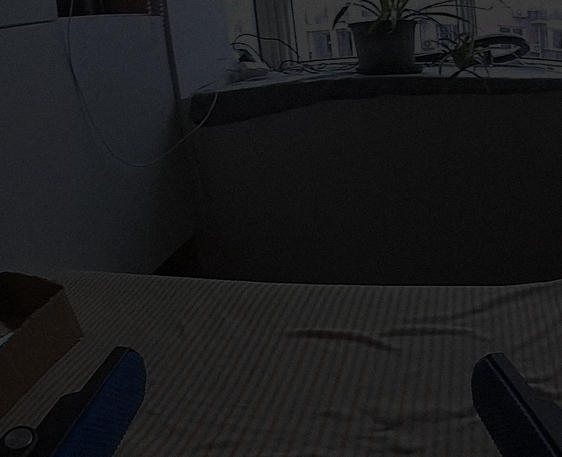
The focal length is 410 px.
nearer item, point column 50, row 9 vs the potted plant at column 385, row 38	point column 50, row 9
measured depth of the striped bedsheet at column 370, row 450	248mm
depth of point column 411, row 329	355mm
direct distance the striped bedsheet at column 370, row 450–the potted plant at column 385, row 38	750mm
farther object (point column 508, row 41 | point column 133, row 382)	point column 508, row 41
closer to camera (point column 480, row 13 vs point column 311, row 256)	point column 311, row 256
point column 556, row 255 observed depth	726mm
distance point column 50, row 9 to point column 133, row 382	661mm
